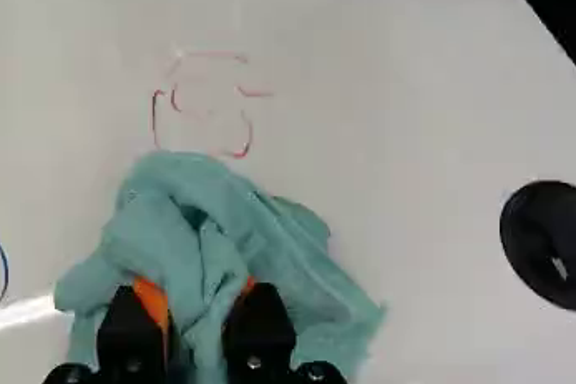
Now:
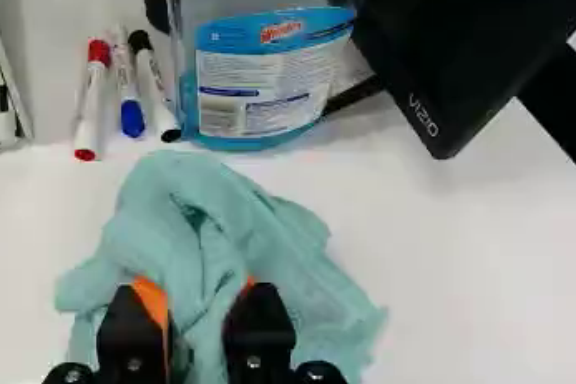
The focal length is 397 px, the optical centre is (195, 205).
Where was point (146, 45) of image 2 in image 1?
out of view
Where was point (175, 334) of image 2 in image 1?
moved
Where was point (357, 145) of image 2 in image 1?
out of view
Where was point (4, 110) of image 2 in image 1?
out of view
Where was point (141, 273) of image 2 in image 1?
moved
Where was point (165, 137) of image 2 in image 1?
out of view
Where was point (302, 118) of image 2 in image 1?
out of view
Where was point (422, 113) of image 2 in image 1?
out of view
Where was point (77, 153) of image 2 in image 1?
out of view
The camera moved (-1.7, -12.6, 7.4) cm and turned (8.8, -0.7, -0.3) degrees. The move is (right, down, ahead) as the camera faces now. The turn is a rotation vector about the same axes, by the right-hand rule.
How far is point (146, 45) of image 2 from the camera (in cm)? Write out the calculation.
Match in image 1: out of view, so can't triangulate
Estimated depth: about 34.8 cm
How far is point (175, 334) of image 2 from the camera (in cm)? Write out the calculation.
Match in image 1: it moved, so can't triangulate
Estimated depth: about 13.5 cm
